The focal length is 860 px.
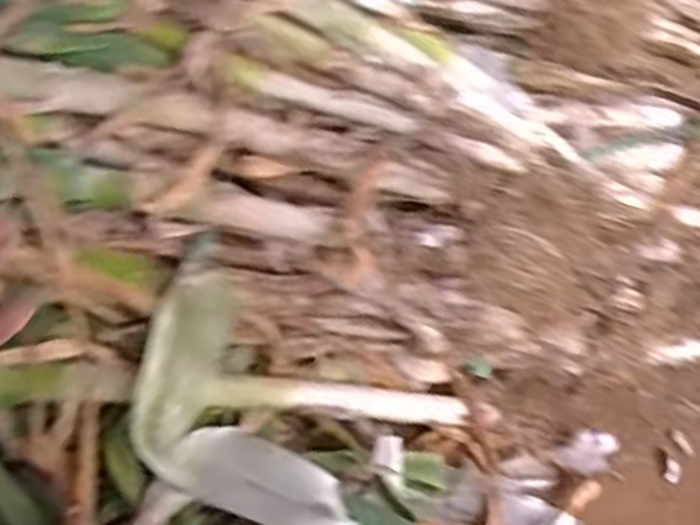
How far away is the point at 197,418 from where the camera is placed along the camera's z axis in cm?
73.2

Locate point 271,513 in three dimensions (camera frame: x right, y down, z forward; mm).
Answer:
(-60, 197, 709)

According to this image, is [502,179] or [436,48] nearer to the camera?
[502,179]

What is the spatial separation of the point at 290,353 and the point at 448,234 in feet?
0.722

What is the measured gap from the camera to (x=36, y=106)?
0.688 metres

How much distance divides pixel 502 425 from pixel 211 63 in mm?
393

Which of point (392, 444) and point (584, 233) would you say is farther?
point (392, 444)

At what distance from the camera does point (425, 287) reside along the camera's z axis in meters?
0.603

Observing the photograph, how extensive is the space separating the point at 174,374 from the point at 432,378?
0.708ft

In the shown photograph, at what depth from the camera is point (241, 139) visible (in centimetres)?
64.9

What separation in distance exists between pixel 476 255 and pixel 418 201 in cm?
5.9

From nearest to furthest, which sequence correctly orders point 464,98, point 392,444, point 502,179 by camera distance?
point 502,179 < point 464,98 < point 392,444

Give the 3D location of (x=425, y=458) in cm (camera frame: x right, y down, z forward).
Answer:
(6.8, 17.4, 78.0)

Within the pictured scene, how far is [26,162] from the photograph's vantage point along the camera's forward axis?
0.680 m

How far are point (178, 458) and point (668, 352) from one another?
422mm

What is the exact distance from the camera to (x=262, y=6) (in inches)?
27.80

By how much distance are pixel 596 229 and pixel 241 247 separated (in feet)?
0.931

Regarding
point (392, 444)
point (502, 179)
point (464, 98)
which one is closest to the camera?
point (502, 179)

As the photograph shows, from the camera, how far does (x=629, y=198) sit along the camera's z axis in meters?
0.683

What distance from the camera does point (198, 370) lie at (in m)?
0.734

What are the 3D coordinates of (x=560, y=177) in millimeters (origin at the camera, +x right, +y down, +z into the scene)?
(162, -66, 653)

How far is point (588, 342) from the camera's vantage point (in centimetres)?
71.6
